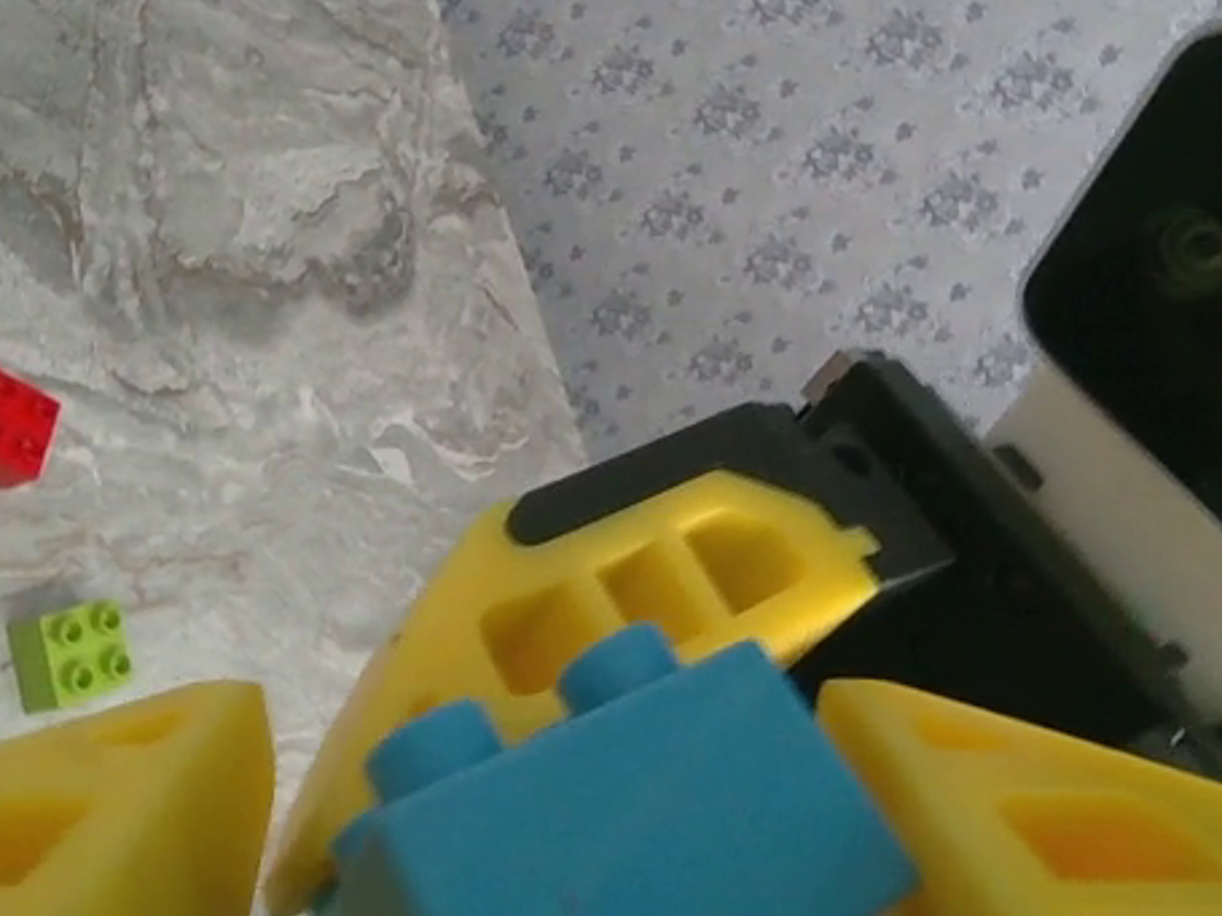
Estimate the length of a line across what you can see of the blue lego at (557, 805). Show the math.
True span ≈ 3.2 cm
Opposite edges: (374, 805), (874, 805)
Span in pixels = 874 - 374 = 500 px
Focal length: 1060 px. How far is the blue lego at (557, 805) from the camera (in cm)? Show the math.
Distance = focal length × true span / span in pixels = 1060 × 3.2 / 500 = 6.8 cm
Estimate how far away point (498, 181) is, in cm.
84.7
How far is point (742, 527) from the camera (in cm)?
11.5
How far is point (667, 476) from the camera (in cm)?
11.6
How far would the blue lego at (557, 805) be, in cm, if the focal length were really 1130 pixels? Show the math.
Distance = focal length × true span / span in pixels = 1130 × 3.2 / 500 = 7.2 cm
